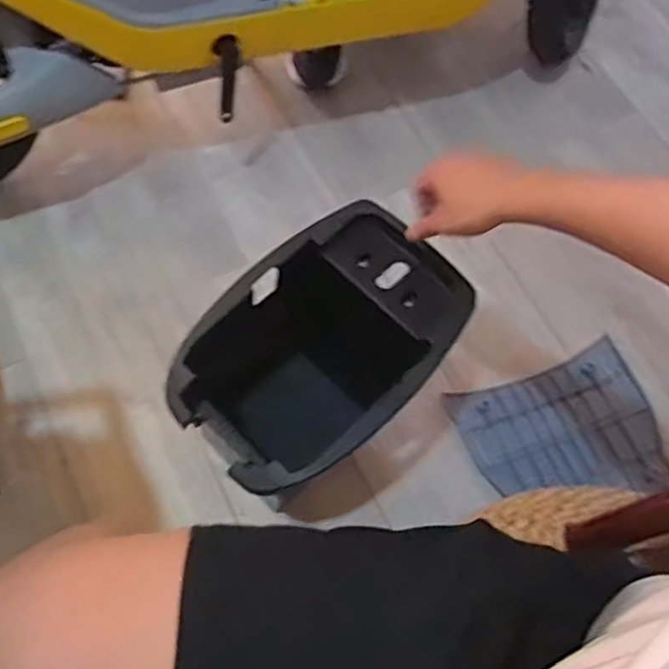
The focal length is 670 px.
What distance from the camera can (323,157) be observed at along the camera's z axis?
1.216 meters

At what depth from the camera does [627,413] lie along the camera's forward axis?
3.685ft

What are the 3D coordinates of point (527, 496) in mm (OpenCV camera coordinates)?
(195, 171, 730)

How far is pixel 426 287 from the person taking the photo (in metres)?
0.784

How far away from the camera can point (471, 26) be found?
1406mm

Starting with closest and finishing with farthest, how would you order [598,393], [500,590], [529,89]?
1. [500,590]
2. [598,393]
3. [529,89]

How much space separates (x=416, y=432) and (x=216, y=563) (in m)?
0.664

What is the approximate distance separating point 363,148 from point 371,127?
0.146 ft

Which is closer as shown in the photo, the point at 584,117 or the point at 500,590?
the point at 500,590

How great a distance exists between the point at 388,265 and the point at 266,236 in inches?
16.87

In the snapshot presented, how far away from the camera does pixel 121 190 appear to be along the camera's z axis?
112.5cm

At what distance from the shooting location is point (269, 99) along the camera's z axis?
128.6 centimetres

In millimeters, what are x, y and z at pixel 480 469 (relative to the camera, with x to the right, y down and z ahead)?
(212, 207, 1052)

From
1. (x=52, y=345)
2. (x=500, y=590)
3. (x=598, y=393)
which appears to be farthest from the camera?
(x=598, y=393)

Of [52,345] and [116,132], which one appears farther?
[116,132]

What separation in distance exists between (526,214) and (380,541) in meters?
0.292

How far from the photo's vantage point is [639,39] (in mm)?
1485

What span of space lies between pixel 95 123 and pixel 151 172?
12.7 cm

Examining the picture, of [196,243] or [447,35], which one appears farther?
[447,35]

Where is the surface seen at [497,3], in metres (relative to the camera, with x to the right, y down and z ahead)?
(0.291, -0.618, 1.378)

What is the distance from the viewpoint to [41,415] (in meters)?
0.958

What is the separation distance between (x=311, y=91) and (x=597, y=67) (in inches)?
21.92

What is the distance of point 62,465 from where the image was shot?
0.934 meters
